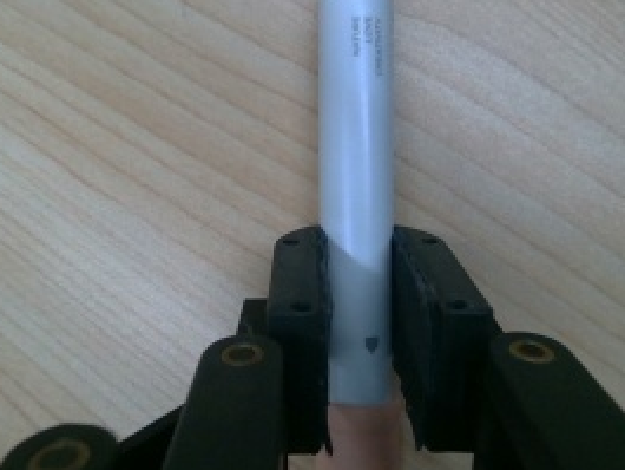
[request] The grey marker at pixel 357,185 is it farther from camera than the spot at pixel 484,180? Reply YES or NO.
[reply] NO
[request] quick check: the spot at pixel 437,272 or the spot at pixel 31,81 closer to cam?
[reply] the spot at pixel 437,272
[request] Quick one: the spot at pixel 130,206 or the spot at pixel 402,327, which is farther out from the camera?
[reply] the spot at pixel 130,206
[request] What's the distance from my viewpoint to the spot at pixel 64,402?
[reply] about 111 mm
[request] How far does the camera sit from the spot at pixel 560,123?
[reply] about 111 mm
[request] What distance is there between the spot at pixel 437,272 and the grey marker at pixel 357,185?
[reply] about 19 mm
